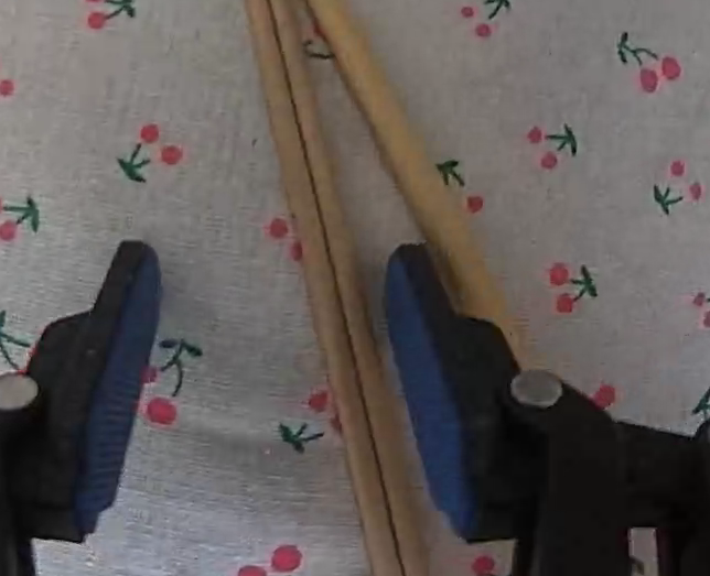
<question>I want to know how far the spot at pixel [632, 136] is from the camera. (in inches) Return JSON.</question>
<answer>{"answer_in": 6}</answer>
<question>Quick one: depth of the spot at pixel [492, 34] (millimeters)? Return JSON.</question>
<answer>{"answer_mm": 137}</answer>
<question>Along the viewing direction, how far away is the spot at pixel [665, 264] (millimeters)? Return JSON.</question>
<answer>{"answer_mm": 142}</answer>
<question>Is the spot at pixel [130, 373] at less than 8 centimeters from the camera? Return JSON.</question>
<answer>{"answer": false}</answer>
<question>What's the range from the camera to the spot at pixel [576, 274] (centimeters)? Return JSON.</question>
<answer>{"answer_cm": 14}</answer>
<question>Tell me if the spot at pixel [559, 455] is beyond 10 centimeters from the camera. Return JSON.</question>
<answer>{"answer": false}</answer>
